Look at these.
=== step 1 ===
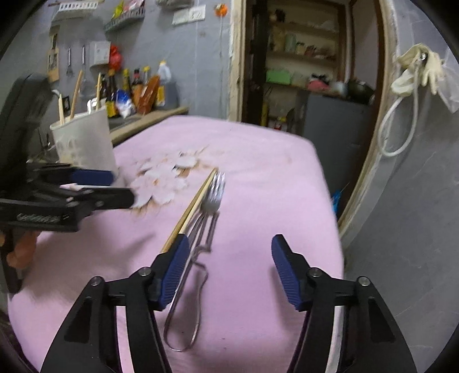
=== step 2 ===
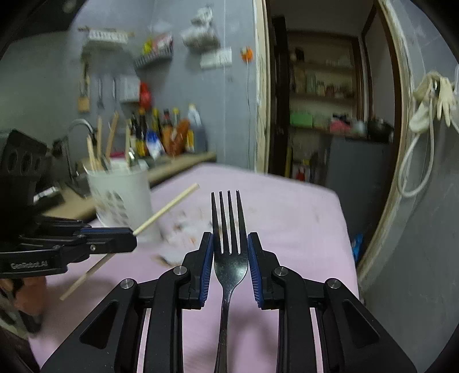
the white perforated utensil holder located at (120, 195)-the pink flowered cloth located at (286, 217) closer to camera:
white perforated utensil holder
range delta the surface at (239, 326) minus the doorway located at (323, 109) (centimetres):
-146.7
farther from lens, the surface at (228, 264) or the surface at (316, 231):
surface at (316, 231)
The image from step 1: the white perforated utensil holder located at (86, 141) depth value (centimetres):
16.9
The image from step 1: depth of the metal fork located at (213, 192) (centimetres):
23.7
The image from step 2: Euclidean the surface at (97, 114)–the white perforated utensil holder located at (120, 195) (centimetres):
85.6
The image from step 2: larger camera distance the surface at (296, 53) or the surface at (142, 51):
surface at (296, 53)
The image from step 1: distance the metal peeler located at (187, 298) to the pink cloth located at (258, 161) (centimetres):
26.0
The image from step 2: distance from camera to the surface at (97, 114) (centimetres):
69.6
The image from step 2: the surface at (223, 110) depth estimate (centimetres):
79.6
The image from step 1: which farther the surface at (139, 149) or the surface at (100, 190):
surface at (139, 149)
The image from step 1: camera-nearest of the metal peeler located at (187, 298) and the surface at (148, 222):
metal peeler located at (187, 298)
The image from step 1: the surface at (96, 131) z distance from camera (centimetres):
17.3
